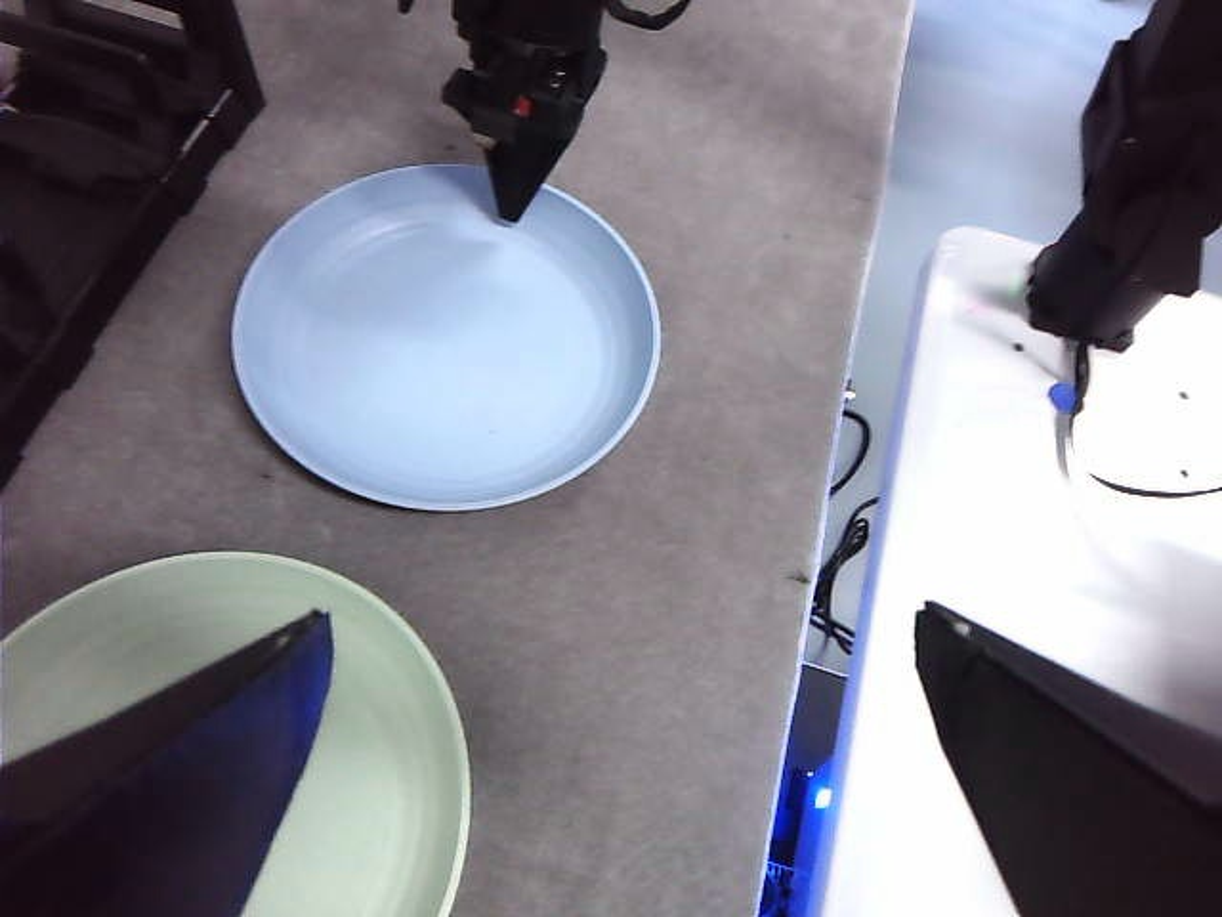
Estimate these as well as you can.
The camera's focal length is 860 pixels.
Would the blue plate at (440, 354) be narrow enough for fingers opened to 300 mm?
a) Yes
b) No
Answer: a
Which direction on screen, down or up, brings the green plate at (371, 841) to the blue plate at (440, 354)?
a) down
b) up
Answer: b
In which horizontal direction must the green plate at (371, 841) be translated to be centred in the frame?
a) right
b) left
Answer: a
